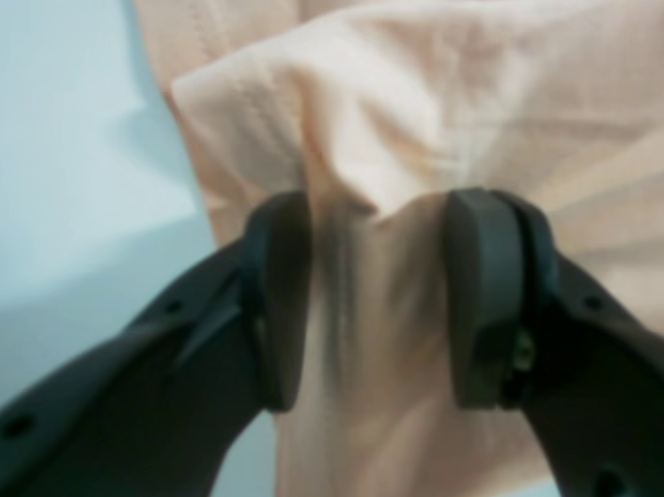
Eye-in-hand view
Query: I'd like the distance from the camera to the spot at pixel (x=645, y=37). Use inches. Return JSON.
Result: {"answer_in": 4.0}
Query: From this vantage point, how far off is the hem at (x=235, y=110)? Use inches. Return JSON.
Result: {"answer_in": 4.5}
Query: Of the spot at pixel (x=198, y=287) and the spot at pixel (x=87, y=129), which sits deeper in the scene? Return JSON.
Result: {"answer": "spot at pixel (x=87, y=129)"}
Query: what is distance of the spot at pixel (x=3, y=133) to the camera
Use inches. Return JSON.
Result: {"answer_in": 5.9}
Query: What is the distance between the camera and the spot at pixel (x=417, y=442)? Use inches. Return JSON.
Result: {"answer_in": 4.9}
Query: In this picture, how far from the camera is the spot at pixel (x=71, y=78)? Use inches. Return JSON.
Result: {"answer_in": 5.5}
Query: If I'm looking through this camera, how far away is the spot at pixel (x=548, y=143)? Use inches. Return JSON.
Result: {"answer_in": 4.3}
